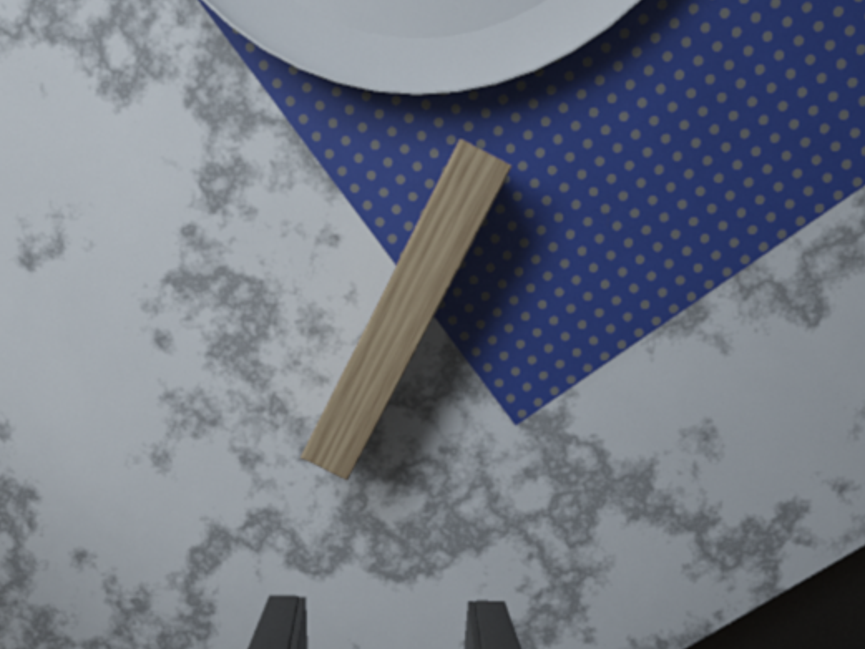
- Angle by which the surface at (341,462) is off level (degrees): 0
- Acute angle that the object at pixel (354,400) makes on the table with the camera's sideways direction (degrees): 63
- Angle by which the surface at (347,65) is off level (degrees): 28
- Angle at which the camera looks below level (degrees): 81
